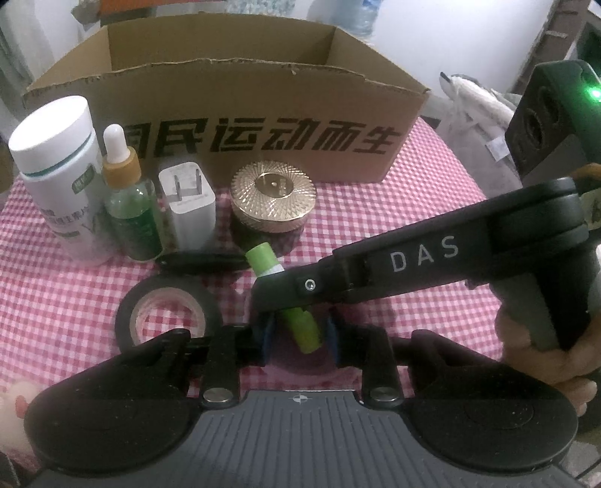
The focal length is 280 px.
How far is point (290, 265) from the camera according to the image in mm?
197

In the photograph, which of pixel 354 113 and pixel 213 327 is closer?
pixel 213 327

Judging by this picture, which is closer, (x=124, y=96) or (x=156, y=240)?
(x=124, y=96)

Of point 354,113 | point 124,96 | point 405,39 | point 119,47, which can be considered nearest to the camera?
point 124,96

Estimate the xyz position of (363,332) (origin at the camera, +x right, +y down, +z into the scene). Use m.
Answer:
(0.025, 0.033, 0.107)

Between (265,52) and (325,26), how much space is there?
0.289ft

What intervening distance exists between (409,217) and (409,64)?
6.727 feet

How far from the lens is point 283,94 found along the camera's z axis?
16.4 cm

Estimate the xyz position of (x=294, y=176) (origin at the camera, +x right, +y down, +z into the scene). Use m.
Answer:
(-0.005, -0.048, 0.185)

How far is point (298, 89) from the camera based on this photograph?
0.534ft

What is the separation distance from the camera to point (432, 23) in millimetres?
1347

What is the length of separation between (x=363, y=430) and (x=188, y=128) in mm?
186

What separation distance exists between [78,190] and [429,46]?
228.3 centimetres

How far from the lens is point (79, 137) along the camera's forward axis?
9.8 centimetres

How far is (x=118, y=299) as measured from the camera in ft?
0.500

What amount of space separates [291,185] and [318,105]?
0.201ft

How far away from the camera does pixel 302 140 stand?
0.666 ft

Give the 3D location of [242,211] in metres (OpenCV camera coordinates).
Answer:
(-0.035, -0.021, 0.163)

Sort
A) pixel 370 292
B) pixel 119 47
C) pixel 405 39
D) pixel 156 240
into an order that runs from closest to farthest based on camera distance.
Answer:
pixel 370 292 < pixel 156 240 < pixel 119 47 < pixel 405 39

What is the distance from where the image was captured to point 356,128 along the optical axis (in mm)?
205

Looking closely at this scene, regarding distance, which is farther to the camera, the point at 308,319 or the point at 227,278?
the point at 227,278

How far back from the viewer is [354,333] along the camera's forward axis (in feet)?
0.357

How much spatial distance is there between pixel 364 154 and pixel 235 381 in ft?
0.713
